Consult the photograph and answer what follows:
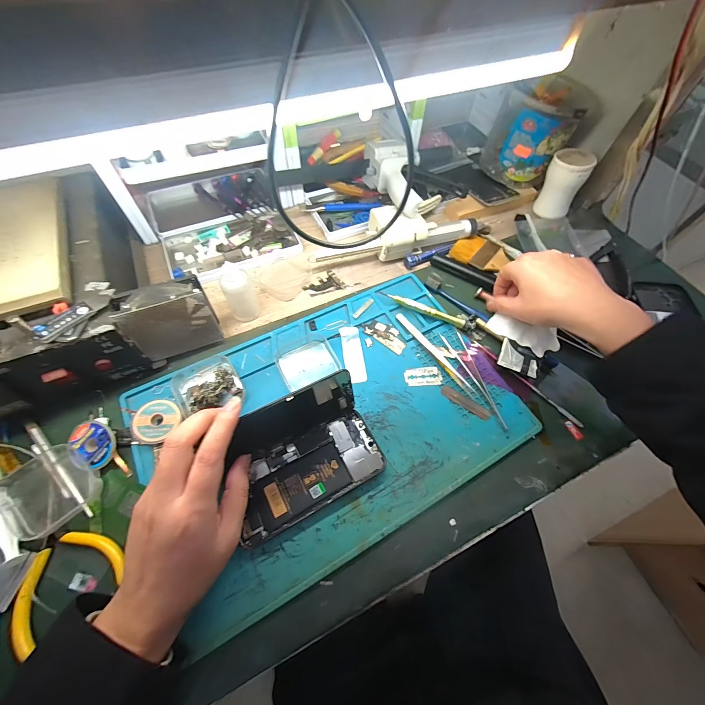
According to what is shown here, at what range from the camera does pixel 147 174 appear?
393 millimetres

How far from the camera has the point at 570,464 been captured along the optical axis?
321mm

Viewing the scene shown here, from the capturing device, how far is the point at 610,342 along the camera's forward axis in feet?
0.91

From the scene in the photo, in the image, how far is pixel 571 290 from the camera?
303mm

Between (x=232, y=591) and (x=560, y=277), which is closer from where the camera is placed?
(x=232, y=591)

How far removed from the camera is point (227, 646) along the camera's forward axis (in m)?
0.24

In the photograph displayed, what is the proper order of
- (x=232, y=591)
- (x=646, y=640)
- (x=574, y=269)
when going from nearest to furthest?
1. (x=232, y=591)
2. (x=574, y=269)
3. (x=646, y=640)

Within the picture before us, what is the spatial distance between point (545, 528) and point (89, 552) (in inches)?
45.44

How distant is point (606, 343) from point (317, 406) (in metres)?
0.27

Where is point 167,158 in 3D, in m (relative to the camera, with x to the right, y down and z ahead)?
(-0.233, -0.244, 0.403)

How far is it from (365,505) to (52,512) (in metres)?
0.27

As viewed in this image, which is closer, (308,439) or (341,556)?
(341,556)

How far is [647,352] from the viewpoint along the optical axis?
0.891 feet

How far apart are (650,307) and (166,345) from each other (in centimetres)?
61.1

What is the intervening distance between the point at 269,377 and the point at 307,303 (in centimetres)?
11.4

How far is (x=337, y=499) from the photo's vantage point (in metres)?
0.29

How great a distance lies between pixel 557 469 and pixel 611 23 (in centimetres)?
58.1

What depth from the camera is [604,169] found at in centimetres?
46.9

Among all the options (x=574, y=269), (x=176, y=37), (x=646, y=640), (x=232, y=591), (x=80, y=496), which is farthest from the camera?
(x=646, y=640)

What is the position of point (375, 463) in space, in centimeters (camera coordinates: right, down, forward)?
(2.3, 10.7, 30.8)

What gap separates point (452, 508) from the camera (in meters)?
0.30

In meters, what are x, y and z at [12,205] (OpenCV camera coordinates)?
(-0.351, -0.151, 0.331)

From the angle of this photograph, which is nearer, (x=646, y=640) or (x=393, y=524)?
(x=393, y=524)
